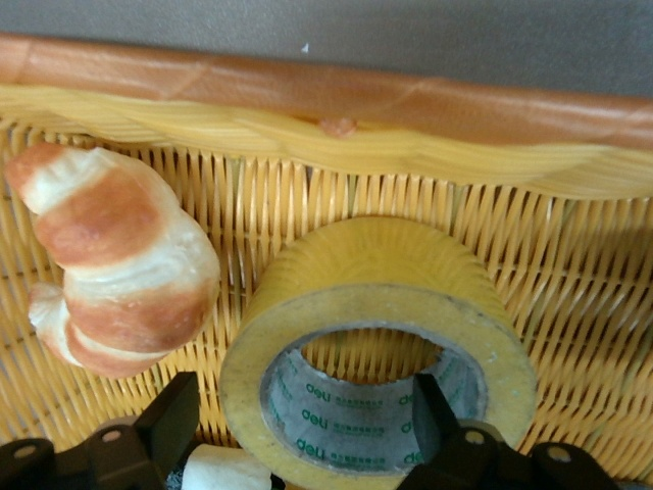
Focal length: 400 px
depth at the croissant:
127mm
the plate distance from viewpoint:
not in frame
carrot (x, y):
not in this picture
